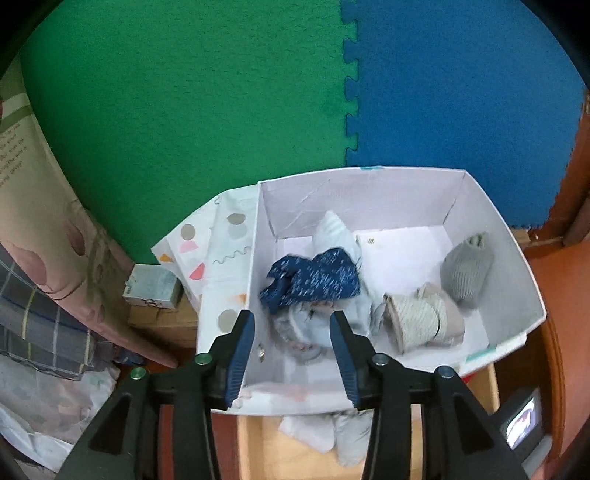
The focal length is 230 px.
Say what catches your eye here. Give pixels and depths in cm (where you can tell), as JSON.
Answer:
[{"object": "dotted white lid", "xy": [221, 258], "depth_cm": 33.2}, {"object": "small carton", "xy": [151, 288], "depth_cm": 55.3}, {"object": "white box", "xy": [516, 258]}, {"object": "pale blue garment", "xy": [316, 325], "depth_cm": 20.4}, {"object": "navy patterned underwear", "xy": [313, 282], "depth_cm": 18.5}]

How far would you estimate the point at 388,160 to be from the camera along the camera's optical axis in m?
0.41

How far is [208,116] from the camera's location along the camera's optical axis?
1.099ft

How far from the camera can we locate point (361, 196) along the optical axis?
11.17 inches

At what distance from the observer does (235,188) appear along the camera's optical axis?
1.509 feet

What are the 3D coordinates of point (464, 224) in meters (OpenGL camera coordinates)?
(0.256, 0.044, -0.261)

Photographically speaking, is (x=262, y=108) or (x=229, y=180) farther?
(x=229, y=180)

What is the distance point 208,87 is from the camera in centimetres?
29.0

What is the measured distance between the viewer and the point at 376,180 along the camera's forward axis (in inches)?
10.32

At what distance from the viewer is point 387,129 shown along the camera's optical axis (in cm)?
36.0

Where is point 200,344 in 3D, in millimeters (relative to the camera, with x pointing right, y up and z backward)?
(-117, -118, -262)

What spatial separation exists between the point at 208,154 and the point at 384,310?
404 mm

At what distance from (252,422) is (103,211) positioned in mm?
605

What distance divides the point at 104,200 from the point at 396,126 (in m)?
0.69

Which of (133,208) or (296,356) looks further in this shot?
(133,208)

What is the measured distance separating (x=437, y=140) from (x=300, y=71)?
1.021 feet

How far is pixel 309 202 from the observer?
29.0cm

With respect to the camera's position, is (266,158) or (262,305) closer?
(262,305)
